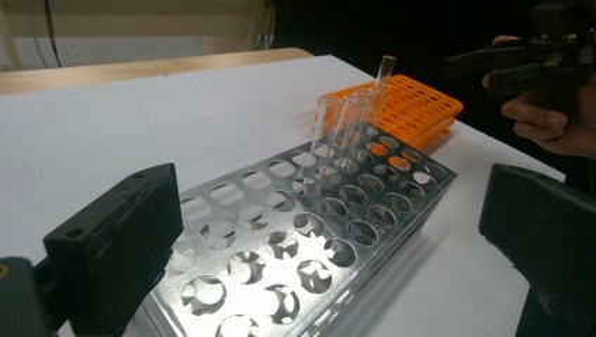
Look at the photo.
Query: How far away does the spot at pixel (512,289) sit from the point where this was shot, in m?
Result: Approx. 0.272m.
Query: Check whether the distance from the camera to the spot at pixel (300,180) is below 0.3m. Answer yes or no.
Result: Yes.
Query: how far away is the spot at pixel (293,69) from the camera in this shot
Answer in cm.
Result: Approx. 58.5cm.
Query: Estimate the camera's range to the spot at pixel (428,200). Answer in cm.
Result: Approx. 22.7cm.
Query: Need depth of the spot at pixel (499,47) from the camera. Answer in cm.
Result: Approx. 35.6cm.
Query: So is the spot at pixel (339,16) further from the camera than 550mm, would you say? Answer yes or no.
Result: Yes.
